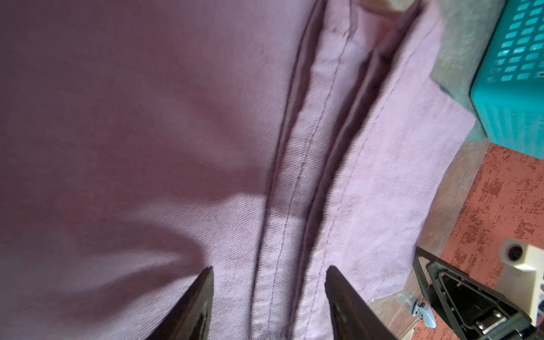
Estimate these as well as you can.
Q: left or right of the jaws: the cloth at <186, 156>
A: left
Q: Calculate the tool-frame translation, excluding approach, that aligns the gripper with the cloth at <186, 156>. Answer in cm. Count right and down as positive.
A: [-3.7, -5.4]
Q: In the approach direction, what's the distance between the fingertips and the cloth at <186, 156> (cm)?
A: 1.8
